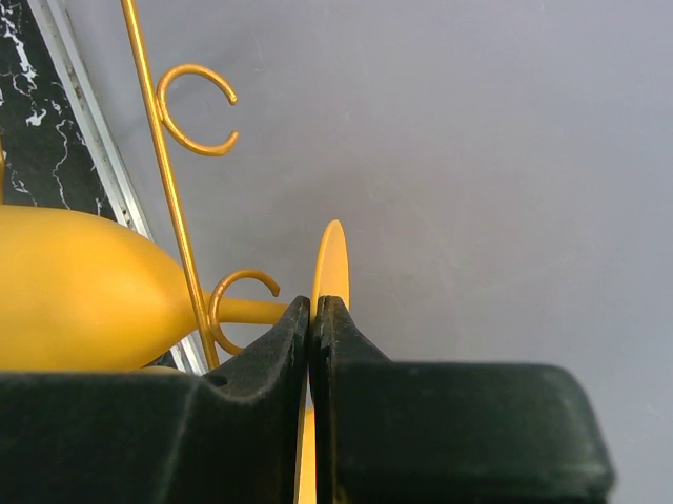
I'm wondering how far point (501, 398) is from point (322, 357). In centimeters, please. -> 5.9 centimeters
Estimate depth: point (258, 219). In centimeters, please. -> 38.1 centimeters
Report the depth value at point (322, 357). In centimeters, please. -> 8.8 centimeters
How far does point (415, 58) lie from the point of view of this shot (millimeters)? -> 252 millimeters
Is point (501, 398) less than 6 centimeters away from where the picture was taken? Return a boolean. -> true
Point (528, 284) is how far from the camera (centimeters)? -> 25.1 centimeters
